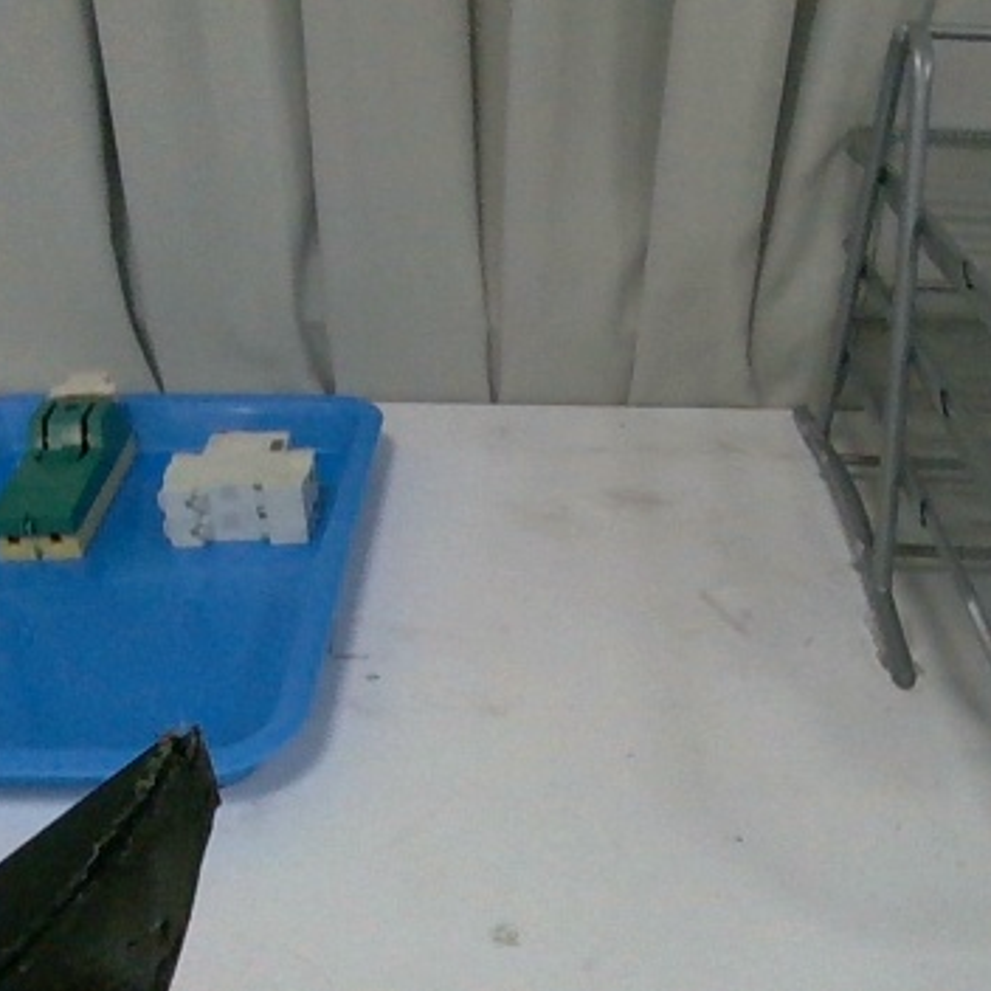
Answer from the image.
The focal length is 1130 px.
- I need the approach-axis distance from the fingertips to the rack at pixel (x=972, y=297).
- about 33.7 cm
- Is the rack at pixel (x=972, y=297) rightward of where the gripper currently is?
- yep
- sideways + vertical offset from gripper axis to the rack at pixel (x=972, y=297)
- 15.5 cm to the right / 7.6 cm down
